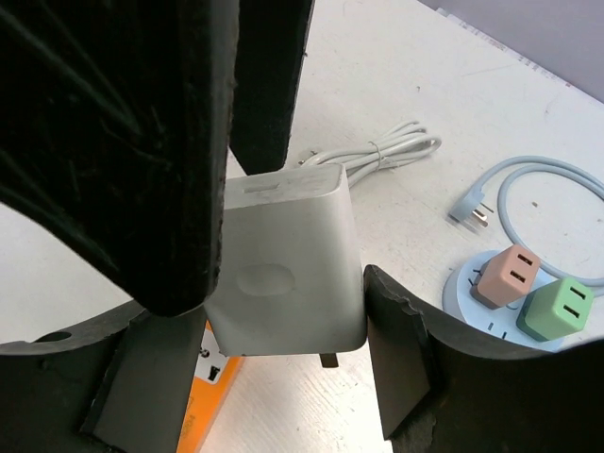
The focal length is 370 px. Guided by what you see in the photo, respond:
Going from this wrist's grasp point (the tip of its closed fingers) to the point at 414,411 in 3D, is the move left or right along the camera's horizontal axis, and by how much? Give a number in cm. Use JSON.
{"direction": "right", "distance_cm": 3.2}

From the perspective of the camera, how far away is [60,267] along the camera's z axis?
1.101ft

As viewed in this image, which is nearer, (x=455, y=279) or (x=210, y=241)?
(x=210, y=241)

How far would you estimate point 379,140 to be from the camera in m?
0.397

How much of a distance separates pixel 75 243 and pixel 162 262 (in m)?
0.014

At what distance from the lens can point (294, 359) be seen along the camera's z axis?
0.314 m

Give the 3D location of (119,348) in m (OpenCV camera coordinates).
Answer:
(-0.037, 0.024, 0.075)

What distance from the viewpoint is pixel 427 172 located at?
42.4 centimetres

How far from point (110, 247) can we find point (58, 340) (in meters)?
0.027

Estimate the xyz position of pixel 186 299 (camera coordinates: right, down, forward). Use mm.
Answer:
(-22, 13, 71)

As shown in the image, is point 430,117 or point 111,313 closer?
point 111,313

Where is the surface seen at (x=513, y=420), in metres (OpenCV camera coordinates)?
(0.029, 0.026, 0.051)

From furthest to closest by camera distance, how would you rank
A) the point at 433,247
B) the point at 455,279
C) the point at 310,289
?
the point at 433,247
the point at 455,279
the point at 310,289

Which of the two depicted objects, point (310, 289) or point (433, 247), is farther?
point (433, 247)

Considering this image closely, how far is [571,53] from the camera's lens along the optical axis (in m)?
0.512

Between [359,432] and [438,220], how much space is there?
22.3 cm

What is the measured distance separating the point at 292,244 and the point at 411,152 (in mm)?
352

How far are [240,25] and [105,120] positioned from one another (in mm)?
80

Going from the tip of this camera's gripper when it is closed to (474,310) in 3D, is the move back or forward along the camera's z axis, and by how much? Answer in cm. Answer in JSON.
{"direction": "forward", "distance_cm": 16.8}

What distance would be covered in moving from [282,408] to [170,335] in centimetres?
22.4

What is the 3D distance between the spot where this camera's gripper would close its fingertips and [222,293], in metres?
0.038

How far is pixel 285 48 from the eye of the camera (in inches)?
4.49

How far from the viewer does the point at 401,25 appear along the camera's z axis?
0.559 meters

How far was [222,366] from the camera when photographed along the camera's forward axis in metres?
0.278

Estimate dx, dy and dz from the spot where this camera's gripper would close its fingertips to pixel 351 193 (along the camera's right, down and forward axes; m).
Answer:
(0.059, -0.058, 0.251)

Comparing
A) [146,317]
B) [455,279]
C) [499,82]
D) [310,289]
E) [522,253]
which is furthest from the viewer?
[499,82]

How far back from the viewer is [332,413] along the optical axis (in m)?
0.296
